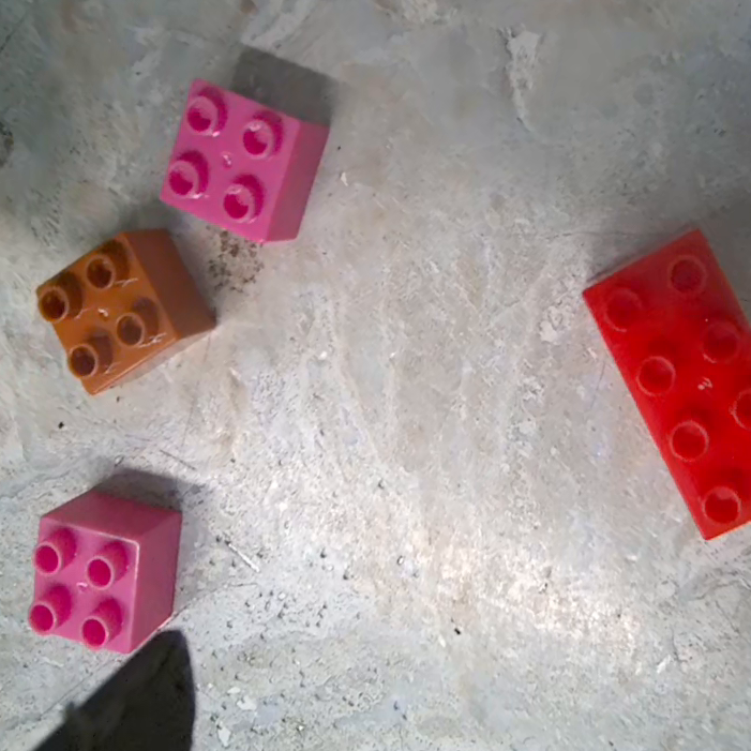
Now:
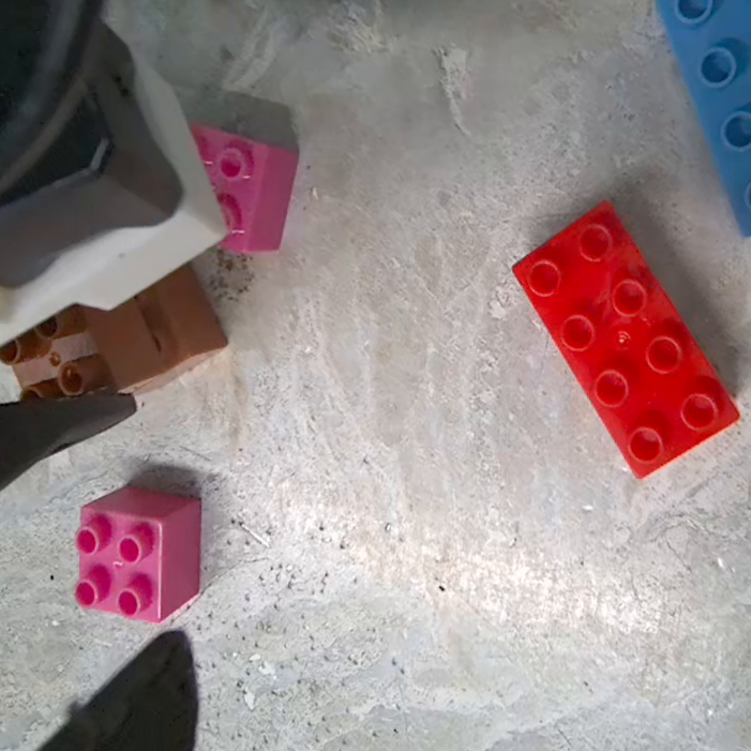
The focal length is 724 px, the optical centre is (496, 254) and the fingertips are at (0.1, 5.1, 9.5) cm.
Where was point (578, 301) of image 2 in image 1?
[659, 339]
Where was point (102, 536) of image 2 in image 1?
[66, 553]
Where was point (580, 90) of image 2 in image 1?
[666, 96]
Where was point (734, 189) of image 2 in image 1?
out of view
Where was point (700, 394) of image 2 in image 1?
out of view
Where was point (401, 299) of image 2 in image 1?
[437, 309]
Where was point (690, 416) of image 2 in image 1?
out of view
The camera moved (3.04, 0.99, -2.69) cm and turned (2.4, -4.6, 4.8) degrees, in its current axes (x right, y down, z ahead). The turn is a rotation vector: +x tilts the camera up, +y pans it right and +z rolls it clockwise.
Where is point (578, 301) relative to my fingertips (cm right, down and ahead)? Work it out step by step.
In image 1: (659, 339)
Lens distortion: small
With the camera's turn undone = (659, 339) rotated by (-2.4, 4.6, -4.8) degrees = (730, 355)
Disparity in x = 730 - 578 = 152 px
Pixels from centre = 730 - 496 = 234 px
Depth = (focal length · move right - pixels from centre · move ahead) / disparity = (724 · 3.04 - 234 · (-2.69)) / 152 = (2200.96 - (-629.46)) / 152 = 2830.42 / 152 = 18.6 cm
Right of the camera = (x - centre x) · depth / focal length = (578 - 496) · 18.6 / 724 = 2.1 cm
Down from the camera = (y - centre y) · depth / focal length = (301 - 254) · 18.6 / 724 = 1.2 cm
From the fingertips = (right, down, depth) - fingertips = (2.1, 1.2, 18.6) - (0.1, 5.1, 9.5) = (2.0, -3.9, 9.1) cm
Between the fingers? no
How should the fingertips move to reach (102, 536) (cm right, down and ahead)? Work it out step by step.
In image 1: (66, 553)
Lens distortion: small
With the camera's turn undone = (66, 553) rotated by (-2.4, 4.6, -4.8) degrees = (161, 608)
Disparity in y = 608 - 536 = 72 px
Pixels from centre = 608 - 254 = 354 px
Depth = (focal length · move down - pixels from centre · move ahead) / disparity = (724 · 0.99 - 354 · (-2.69)) / 72 = (716.76 - (-952.26)) / 72 = 1669.02 / 72 = 23.2 cm
Right of the camera ≈ -12.7 cm
Down from the camera ≈ 8.5 cm
From the fingertips = (right, down, depth) - fingertips = (-12.7, 8.5, 23.2) - (0.1, 5.1, 9.5) = (-12.8, 3.4, 13.7) cm
Between the fingers? no
